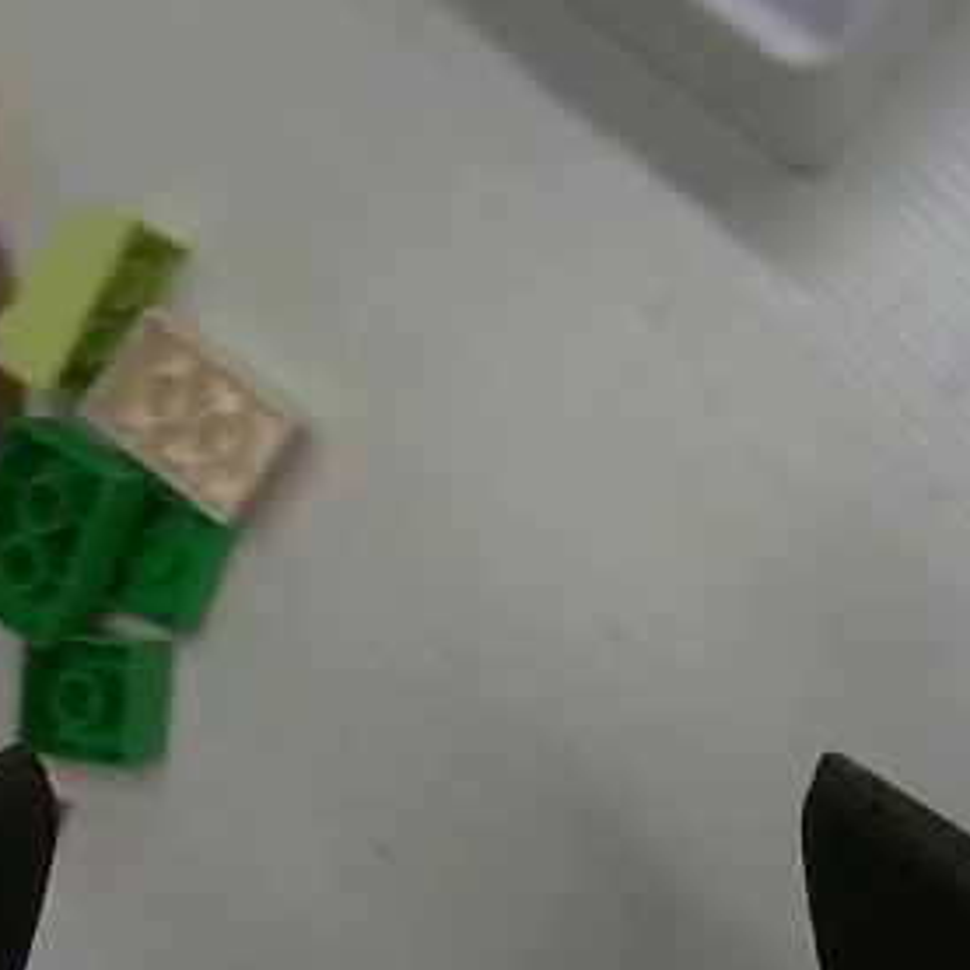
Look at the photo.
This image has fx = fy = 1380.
<question>Splitting the image down the middle, would the right piece hold less or more of the small tan plastic brick located at (173, 400) than the left piece?
1. more 2. less</question>
<answer>2</answer>
<question>To approach the small tan plastic brick located at (173, 400), should a gripper at the image's centre head right or left in the picture?
1. right 2. left</question>
<answer>2</answer>
